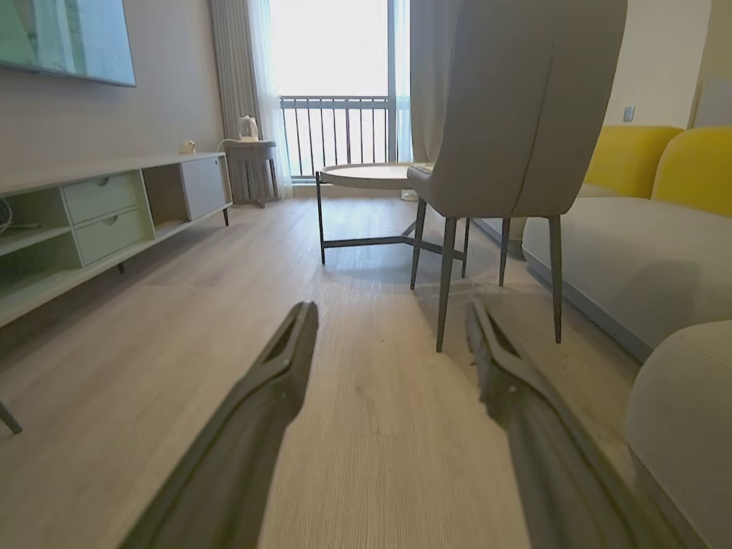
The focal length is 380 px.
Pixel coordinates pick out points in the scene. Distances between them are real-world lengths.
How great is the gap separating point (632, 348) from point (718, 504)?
632mm

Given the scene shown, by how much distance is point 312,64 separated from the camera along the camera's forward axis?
3.536 m

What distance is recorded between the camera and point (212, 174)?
7.887ft

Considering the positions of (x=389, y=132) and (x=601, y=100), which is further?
(x=389, y=132)

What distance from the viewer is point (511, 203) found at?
0.973 meters

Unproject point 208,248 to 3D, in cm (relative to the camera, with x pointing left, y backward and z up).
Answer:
(92.8, -228.7, 16.0)

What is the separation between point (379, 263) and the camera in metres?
1.897

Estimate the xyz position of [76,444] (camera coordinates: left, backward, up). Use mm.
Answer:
(648, -881, -381)

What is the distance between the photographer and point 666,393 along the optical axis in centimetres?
52.9

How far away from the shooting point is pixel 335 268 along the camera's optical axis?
1864 millimetres

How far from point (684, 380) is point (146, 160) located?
2208 millimetres

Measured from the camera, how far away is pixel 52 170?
1569mm

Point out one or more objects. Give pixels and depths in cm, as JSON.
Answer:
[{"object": "curtained balcony door", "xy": [331, 69], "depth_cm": 355.8}, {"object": "wood-plank floor", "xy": [182, 344], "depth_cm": 126.3}, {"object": "wall screen", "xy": [30, 34], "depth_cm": 147.2}, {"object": "low media cabinet", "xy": [107, 213], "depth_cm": 153.8}, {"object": "grey sofa", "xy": [678, 260], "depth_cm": 84.2}]

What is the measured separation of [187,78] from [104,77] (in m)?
1.088

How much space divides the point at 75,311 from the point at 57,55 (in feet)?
3.602

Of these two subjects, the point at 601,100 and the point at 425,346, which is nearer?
the point at 601,100

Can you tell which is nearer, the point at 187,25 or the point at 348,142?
the point at 187,25

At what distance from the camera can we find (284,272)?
183.6 centimetres
